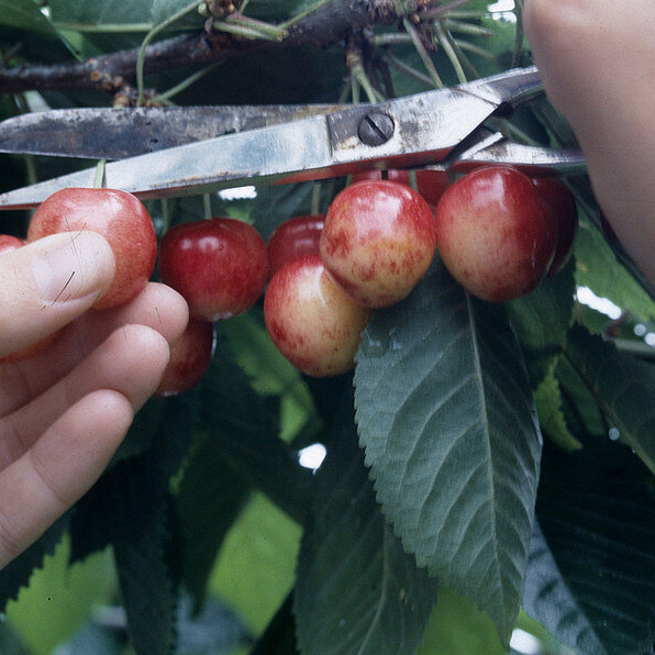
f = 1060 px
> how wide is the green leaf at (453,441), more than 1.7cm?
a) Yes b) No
a
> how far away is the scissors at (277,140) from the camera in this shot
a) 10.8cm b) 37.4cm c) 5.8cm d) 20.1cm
d
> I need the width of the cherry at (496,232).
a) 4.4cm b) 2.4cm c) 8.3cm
b
